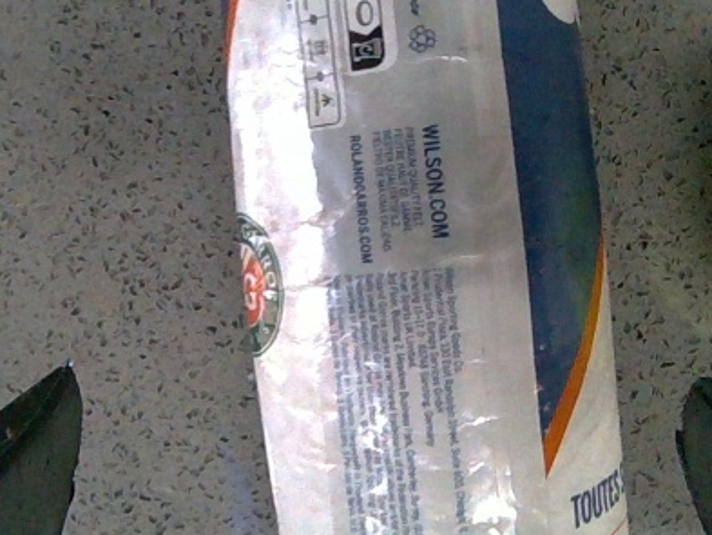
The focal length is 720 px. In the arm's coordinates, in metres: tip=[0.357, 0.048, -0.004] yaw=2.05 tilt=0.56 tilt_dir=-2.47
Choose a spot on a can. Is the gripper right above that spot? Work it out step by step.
Can: at (423, 254)
Going straight down, the gripper lands at: (371, 359)
Gap right in the image ≈ 0.009 m
Gap up in the image ≈ 0.020 m
Image right, in the arm's axes = (cos(yaw), sin(yaw)) = (cos(2.05), sin(2.05)) = (-0.461, 0.887)
Image up, in the arm's axes = (-sin(yaw), cos(yaw)) = (-0.887, -0.461)
Move = gap right * image right + gap up * image up = 0.009 * (-0.461, 0.887) + 0.020 * (-0.887, -0.461) = (-0.022, -0.001) m
New position = tip + move = (0.357, 0.048) + (-0.022, -0.001) = (0.335, 0.047) m
Distance to move = sqrt((-0.022)^2 + (-0.001)^2) = 0.022 m
Lined up (within 0.02 m)? 0.022 >= 0.02, so no
